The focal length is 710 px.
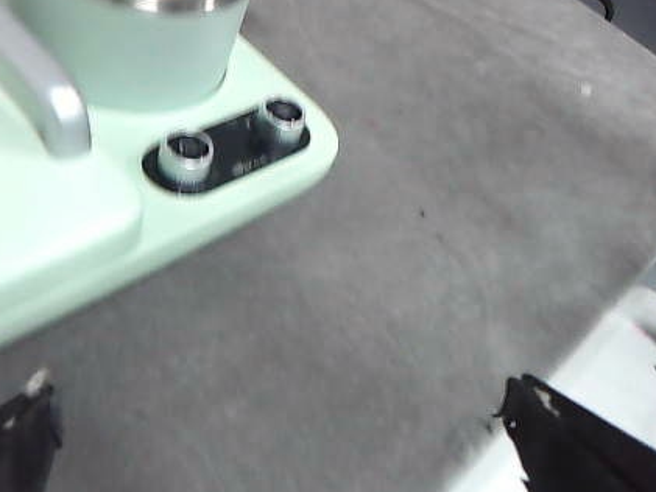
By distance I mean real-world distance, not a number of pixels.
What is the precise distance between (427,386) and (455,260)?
12.2 cm

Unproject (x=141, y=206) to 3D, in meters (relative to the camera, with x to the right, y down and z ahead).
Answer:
(-0.101, -0.021, 0.376)

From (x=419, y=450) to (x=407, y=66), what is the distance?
0.410 meters

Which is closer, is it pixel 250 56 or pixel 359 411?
pixel 359 411

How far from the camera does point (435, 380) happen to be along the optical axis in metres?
0.479

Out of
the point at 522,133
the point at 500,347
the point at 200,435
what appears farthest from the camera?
the point at 522,133

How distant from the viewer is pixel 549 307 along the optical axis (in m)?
0.557

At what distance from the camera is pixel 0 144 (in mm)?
364

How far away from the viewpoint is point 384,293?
1.680 feet

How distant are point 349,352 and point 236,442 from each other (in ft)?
0.336

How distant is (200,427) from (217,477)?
3.0 centimetres

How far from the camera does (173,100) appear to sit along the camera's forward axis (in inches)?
18.19

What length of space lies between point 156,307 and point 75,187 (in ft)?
0.349

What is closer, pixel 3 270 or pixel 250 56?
pixel 3 270

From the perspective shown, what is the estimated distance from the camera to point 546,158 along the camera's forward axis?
688mm

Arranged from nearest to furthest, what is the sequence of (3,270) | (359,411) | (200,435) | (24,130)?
(3,270), (24,130), (200,435), (359,411)

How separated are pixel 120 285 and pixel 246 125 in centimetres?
14.6

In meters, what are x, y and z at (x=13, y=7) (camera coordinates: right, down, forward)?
(-0.195, -0.148, 0.427)

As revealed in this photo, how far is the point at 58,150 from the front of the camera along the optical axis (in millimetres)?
366

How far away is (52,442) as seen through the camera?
0.122 metres

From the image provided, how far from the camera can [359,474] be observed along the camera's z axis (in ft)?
1.372

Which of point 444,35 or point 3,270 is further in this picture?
point 444,35

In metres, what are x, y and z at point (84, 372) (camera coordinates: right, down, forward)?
(-0.138, 0.073, 0.398)
